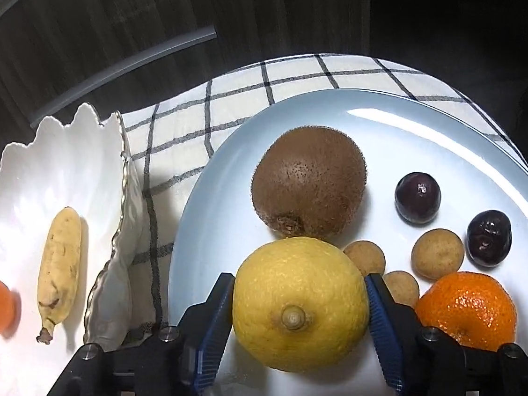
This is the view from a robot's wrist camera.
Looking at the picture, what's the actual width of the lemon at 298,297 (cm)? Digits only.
4.6
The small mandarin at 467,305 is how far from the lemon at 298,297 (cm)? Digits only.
6.7
